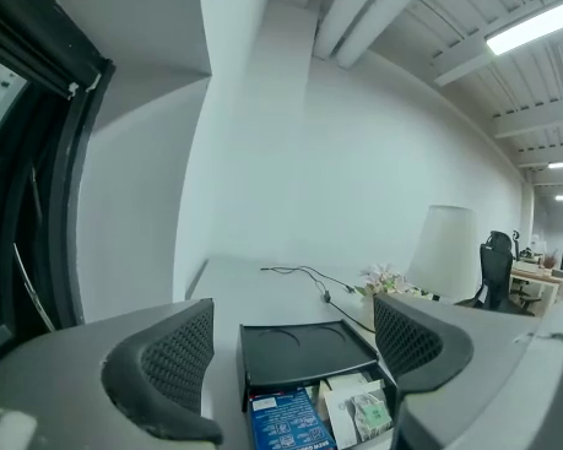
Need the farther of point column 145, row 289 and point column 333, row 164 from the camera. Point column 333, row 164.
between point column 427, row 82 and point column 285, row 77 which is further from camera Point column 427, row 82.
Based on this photo, what's the distance between point column 145, row 289 and point column 285, row 77? Roughly 48.6 inches.
Report the point-to-point distance between point column 333, row 368 and point column 449, row 113. Roughly 105.3 inches.
